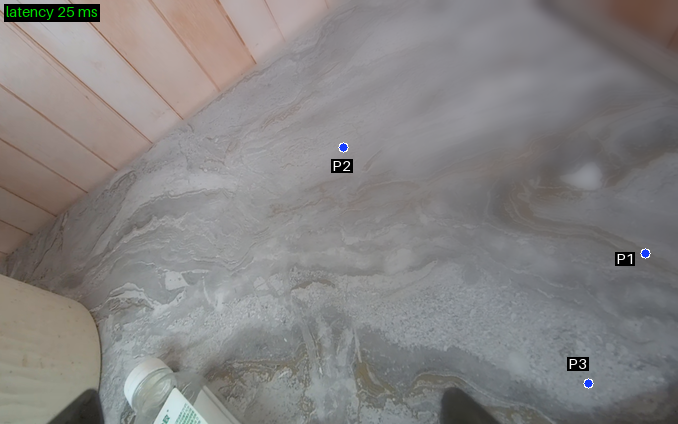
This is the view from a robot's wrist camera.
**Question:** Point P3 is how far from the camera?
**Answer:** 8.8 inches

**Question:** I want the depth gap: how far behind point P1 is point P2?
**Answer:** 4.0 inches

